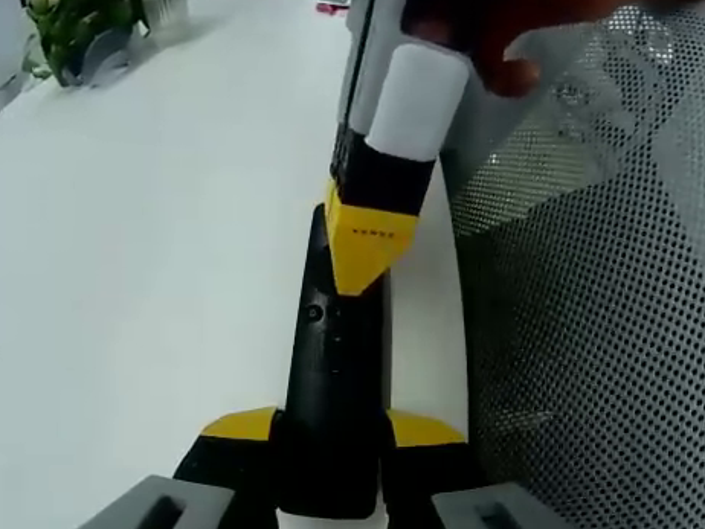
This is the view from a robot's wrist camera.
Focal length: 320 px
Q: How far is it from the spot at pixel (278, 308) over to the remote at (336, 377)? Roughly is fine. Use a full sentence.
A: In the real scene, the spot at pixel (278, 308) and the remote at (336, 377) are separated by 5 cm, point to point.
Q: From where the camera sits, does the remote at (336, 377) lie nearer than the spot at pixel (366, 212)?
A: No
Q: How far does the camera sit from the spot at pixel (246, 188)? Roughly is fine. Use a full sentence.
A: Along the camera's viewing axis, the spot at pixel (246, 188) is 20 cm out.
Q: Is the spot at pixel (160, 403) more than 5.3 cm from where the picture was taken?
A: Yes
